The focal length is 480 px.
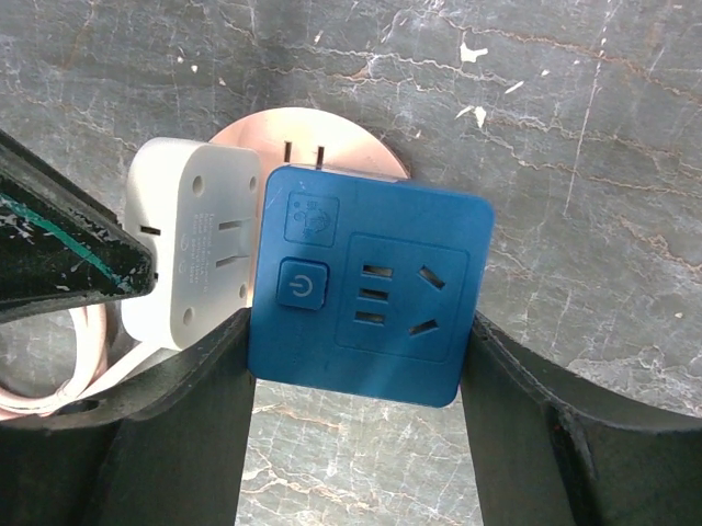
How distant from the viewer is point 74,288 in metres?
0.120

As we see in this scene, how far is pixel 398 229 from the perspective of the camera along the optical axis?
0.397 ft

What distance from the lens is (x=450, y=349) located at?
125 mm

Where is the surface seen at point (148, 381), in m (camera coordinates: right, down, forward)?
(-0.038, 0.022, 0.089)

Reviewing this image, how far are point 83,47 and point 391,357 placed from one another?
197mm

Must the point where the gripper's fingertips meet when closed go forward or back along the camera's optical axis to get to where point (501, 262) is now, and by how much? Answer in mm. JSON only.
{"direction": "forward", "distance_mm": 57}

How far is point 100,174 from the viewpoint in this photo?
0.223 metres

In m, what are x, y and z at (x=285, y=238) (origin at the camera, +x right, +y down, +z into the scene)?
(-0.017, -0.006, 0.124)

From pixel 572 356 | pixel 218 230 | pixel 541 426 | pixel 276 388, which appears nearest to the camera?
pixel 541 426

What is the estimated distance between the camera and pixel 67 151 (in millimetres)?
223

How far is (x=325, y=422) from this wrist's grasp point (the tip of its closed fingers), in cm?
10.3

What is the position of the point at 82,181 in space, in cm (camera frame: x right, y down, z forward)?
(-12.5, -3.8, 22.4)

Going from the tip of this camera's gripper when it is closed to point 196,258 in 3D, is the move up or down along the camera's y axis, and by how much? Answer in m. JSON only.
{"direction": "up", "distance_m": 0.019}

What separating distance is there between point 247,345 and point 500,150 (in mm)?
134

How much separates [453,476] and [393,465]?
3.0 centimetres

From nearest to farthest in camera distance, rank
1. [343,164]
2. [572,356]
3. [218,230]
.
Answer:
[218,230]
[343,164]
[572,356]

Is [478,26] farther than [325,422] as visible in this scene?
No

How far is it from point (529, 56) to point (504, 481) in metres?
0.164

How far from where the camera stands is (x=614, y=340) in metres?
0.206

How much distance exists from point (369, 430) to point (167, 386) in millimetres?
159

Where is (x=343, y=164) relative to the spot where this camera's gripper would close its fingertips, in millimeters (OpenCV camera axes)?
(-5, -55, 32)

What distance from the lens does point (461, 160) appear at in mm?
200

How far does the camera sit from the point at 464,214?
11.9 cm

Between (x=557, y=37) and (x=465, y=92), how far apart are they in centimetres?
4.1

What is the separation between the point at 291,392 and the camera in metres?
0.231

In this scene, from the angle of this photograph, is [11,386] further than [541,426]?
Yes

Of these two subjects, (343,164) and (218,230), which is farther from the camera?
(343,164)
